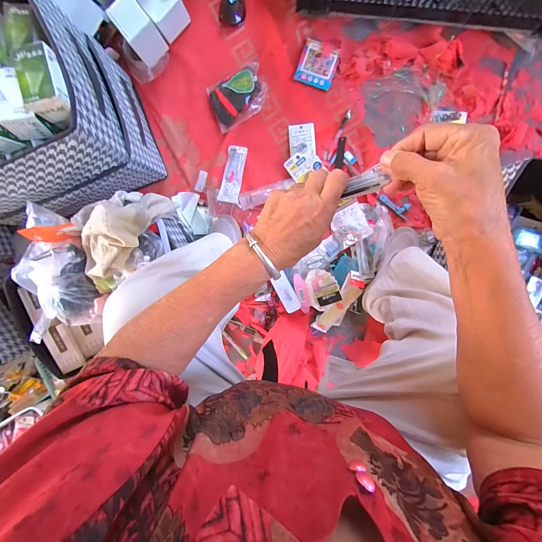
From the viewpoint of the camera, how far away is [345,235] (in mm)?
697

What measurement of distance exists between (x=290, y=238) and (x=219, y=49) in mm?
717

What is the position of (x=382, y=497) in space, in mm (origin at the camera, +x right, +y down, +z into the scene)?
(66, 135, 158)

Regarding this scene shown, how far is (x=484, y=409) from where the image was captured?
9.45 inches

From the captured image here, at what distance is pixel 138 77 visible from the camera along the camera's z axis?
72.2 cm

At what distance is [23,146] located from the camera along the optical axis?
46.3 centimetres

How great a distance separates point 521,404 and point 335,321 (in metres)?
0.514

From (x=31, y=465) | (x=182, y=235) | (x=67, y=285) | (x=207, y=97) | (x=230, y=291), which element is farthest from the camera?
(x=207, y=97)

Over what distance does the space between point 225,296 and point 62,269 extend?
448 millimetres

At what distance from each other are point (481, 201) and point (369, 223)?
1.615 feet

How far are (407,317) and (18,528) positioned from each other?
0.461 meters

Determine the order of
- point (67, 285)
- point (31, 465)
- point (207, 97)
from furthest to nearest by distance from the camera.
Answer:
point (207, 97)
point (67, 285)
point (31, 465)

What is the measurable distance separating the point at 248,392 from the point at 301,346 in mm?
416

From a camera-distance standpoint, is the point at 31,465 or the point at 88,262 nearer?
the point at 31,465

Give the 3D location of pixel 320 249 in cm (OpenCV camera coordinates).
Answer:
(13.1, -5.6, 72.6)

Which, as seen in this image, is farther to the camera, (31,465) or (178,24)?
(178,24)

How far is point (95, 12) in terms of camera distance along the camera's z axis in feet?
2.022

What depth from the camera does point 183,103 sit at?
0.736 meters

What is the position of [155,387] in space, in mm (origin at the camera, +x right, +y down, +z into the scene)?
(-105, 107, 244)

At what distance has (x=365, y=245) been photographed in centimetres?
69.8

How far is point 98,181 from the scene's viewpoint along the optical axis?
2.006 ft

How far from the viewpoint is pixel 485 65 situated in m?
0.650

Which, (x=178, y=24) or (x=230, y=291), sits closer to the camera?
(x=230, y=291)
